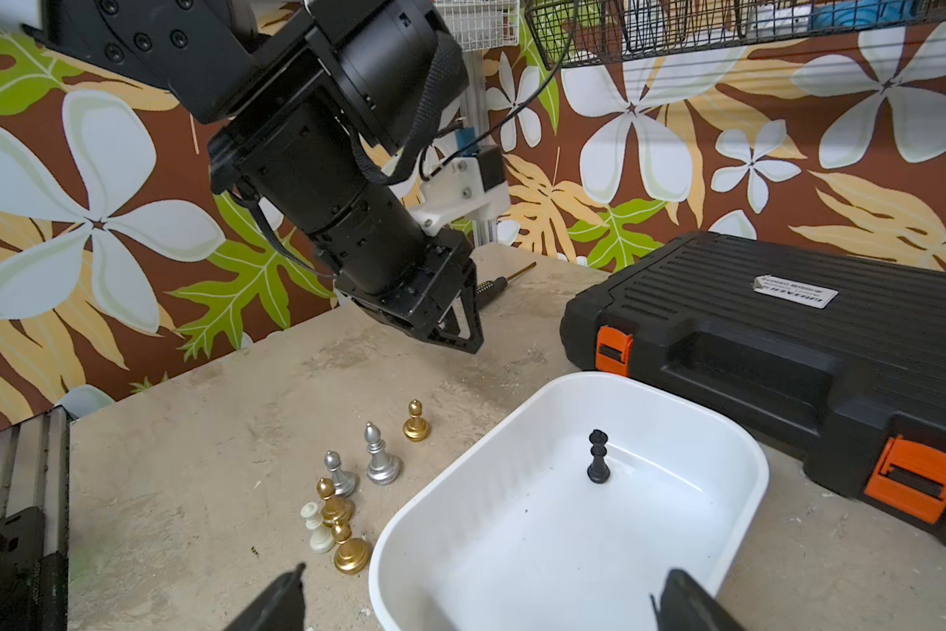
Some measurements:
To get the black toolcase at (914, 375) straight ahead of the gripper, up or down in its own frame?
down
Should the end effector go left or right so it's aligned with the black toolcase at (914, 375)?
right
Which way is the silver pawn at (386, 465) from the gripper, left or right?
left
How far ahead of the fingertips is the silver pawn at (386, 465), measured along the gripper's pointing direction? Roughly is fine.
23 centimetres
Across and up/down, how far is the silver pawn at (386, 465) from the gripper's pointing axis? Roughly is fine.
8 centimetres left, 17 centimetres down
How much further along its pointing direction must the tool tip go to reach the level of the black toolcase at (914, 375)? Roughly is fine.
20 centimetres
